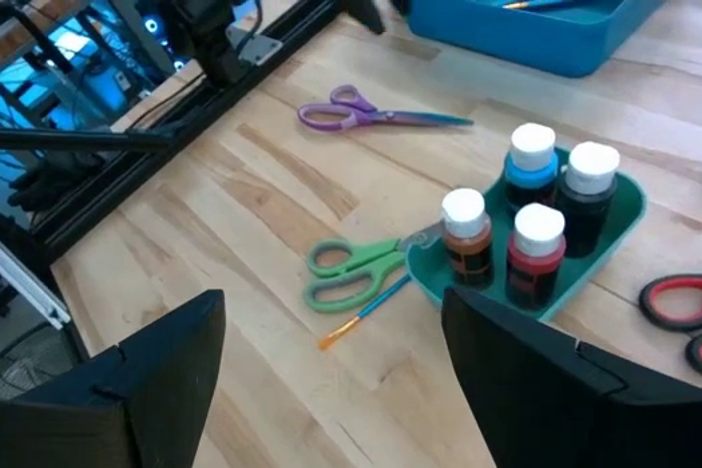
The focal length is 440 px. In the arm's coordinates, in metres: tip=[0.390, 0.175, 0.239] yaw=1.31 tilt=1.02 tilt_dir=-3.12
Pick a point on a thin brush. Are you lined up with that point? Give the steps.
Thin brush: pixel (361, 312)
Going straight down, the gripper lands at: (469, 451)
Gap right in the picture ~ -0.067 m
Gap up in the picture ~ 0.114 m
Picture right, in the arm's axes = (cos(yaw), sin(yaw)) = (cos(1.31), sin(1.31)) = (0.258, 0.966)
Picture up, in the arm's axes = (-sin(yaw), cos(yaw)) = (-0.966, 0.258)
Move = gap right * picture right + gap up * picture up = -0.067 * (0.258, 0.966) + 0.114 * (-0.966, 0.258) = (-0.127, -0.035) m
New position = tip + move = (0.390, 0.175) + (-0.127, -0.035) = (0.263, 0.140) m
Length of the move = sqrt((-0.127)**2 + (-0.035)**2) = 0.132 m
Lined up (within 0.02 m)? 0.132 >= 0.02, so no
